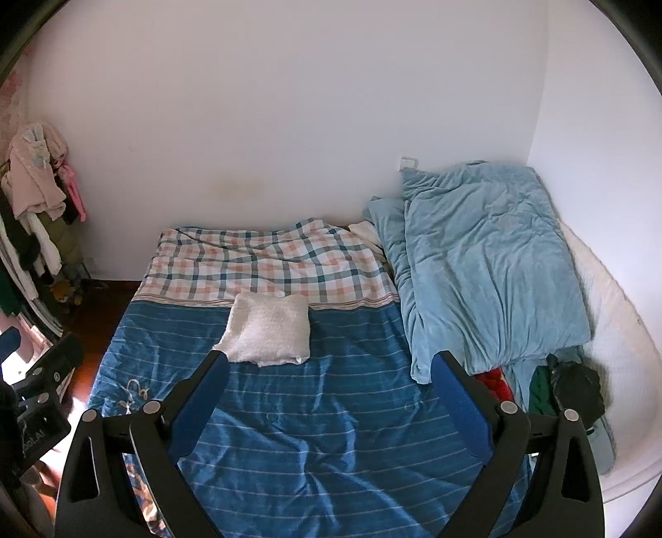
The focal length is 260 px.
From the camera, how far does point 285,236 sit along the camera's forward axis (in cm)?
118.4

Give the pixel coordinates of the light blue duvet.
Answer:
[484,265]

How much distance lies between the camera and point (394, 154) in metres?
1.020

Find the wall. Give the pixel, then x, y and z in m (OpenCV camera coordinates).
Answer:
[290,104], at (-0.155, -0.734, 0.848)

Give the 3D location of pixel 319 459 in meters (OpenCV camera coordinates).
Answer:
(-0.021, 0.446, 0.532)

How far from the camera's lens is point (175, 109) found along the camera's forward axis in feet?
2.576

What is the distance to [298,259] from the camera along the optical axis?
3.495 feet

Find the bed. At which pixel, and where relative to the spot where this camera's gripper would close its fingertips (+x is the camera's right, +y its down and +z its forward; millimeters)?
(314, 414), offset (-39, 321, 498)

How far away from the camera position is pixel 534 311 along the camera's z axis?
628mm

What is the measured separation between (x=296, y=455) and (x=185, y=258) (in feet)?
3.117

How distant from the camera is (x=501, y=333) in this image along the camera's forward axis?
65.6 centimetres

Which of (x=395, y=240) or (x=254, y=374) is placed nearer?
(x=254, y=374)

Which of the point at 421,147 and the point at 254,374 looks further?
the point at 421,147

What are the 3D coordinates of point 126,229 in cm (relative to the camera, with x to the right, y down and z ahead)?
(-124.7, -33.1, 117.9)

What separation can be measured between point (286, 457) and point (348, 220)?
3.539ft

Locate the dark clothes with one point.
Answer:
(573, 389)

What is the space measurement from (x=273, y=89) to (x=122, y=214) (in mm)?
1118

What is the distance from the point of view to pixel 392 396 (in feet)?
2.214

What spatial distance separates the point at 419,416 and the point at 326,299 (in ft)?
1.714

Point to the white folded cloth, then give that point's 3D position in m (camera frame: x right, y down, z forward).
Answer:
[269,333], at (-0.173, 0.149, 0.728)

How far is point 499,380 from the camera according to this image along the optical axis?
71.0 cm
